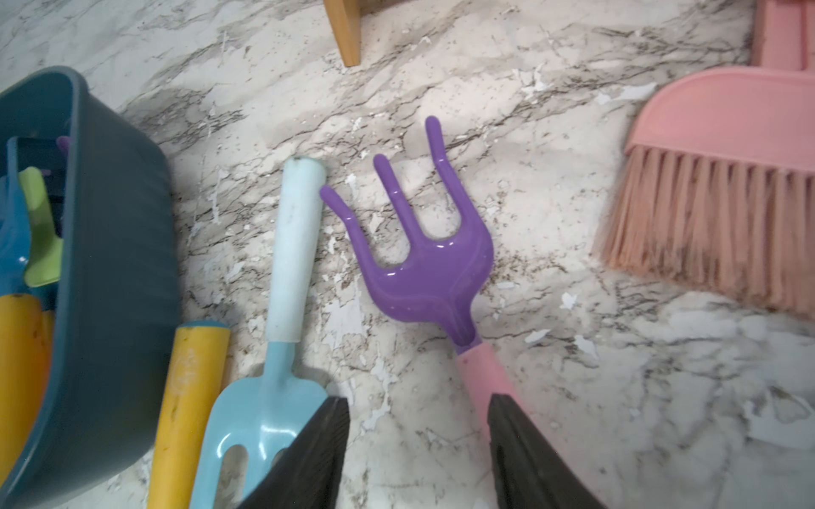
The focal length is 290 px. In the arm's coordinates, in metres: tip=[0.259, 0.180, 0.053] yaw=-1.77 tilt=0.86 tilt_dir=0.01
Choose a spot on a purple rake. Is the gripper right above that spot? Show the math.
Purple rake: at (430, 260)
Where the gripper would land: (432, 402)
Error right in the picture: about 0.001 m
Error up in the picture: about 0.065 m
Picture right, in the arm's axes = (cos(yaw), sin(yaw)) = (cos(-1.77), sin(-1.77)) = (-0.198, -0.980)
Picture up, in the arm's axes = (-sin(yaw), cos(yaw)) = (0.980, -0.198)
Move = error right * picture right + error up * picture up = 0.001 * (-0.198, -0.980) + 0.065 * (0.980, -0.198) = (0.064, -0.014) m
New position = tip + move = (0.259, 0.180) + (0.064, -0.014) = (0.323, 0.166) m
Distance to move = sqrt(0.064^2 + (-0.014)^2) = 0.066 m
Lined up (within 0.02 m)? 0.066 >= 0.02, so no
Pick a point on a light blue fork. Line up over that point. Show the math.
Light blue fork: at (291, 265)
Where the gripper would land: (432, 402)
Error right in the picture: about -0.075 m
Error up in the picture: about 0.063 m
Picture right, in the arm's axes = (cos(yaw), sin(yaw)) = (cos(-1.77), sin(-1.77)) = (-0.198, -0.980)
Picture up, in the arm's axes = (-sin(yaw), cos(yaw)) = (0.980, -0.198)
Move = error right * picture right + error up * picture up = -0.075 * (-0.198, -0.980) + 0.063 * (0.980, -0.198) = (0.077, 0.061) m
New position = tip + move = (0.259, 0.180) + (0.077, 0.061) = (0.336, 0.241) m
Distance to move = sqrt(0.077^2 + 0.061^2) = 0.098 m
Lined up to begin with (within 0.02 m)? 0.098 >= 0.02, so no
